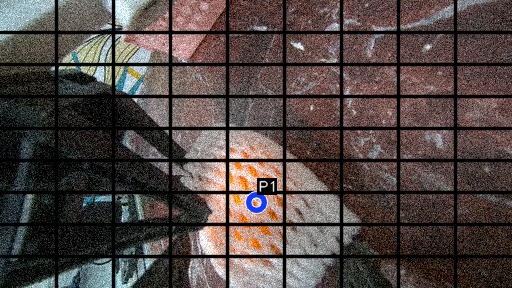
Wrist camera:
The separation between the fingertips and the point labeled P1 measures two centimetres.
